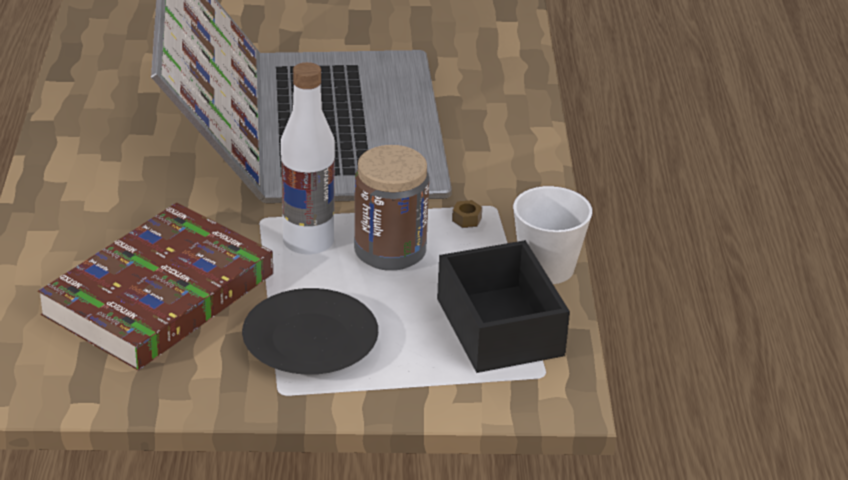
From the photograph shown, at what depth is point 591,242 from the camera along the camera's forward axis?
3.038m

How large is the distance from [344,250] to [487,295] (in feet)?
0.602

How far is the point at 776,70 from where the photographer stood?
354.6 centimetres

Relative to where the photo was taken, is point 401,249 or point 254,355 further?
point 401,249

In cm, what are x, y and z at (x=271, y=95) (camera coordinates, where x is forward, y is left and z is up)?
(223.8, 20.0, 18.9)

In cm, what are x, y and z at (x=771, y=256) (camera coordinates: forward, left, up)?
(302.2, -61.5, -2.9)

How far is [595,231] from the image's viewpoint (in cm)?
306.5

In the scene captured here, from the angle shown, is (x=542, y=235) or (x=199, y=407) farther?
(x=542, y=235)

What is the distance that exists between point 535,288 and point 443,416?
20.5cm

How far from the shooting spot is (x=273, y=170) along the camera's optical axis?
2.097 metres

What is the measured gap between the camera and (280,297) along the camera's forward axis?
1893mm

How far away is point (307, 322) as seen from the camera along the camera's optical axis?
1.874 meters

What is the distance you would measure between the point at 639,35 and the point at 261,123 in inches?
64.43

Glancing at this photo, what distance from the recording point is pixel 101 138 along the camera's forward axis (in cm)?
216.4

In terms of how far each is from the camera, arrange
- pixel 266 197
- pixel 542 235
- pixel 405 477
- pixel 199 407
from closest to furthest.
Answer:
pixel 199 407 → pixel 542 235 → pixel 266 197 → pixel 405 477

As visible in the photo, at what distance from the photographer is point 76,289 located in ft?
6.105

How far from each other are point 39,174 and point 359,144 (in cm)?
39.6
